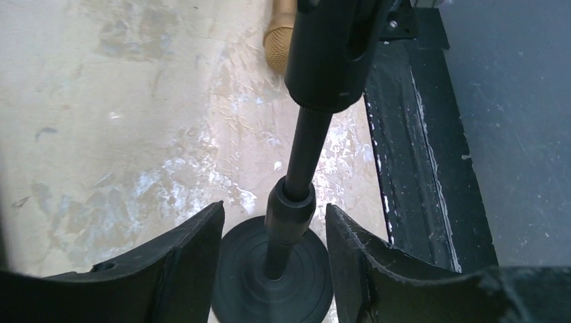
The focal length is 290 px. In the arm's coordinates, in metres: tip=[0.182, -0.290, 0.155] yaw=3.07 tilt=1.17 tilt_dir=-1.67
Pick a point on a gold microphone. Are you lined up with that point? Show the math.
Gold microphone: at (280, 28)
Spot straight below the gripper: (274, 211)
Error right in the picture ≈ 0.004 m
Error up in the picture ≈ 0.204 m
Picture right, in the arm's axes = (cos(yaw), sin(yaw)) = (cos(3.07), sin(3.07)) = (-0.997, 0.072)
Picture up, in the arm's axes = (-sin(yaw), cos(yaw)) = (-0.072, -0.997)
Move = error right * picture right + error up * picture up = 0.004 * (-0.997, 0.072) + 0.204 * (-0.072, -0.997) = (-0.019, -0.203) m
Goal = tip + move = (0.182, -0.290) + (-0.019, -0.203) = (0.163, -0.493) m
Length of the move = sqrt((-0.019)^2 + (-0.203)^2) = 0.204 m
Lined up (within 0.02 m)? 0.204 >= 0.02, so no
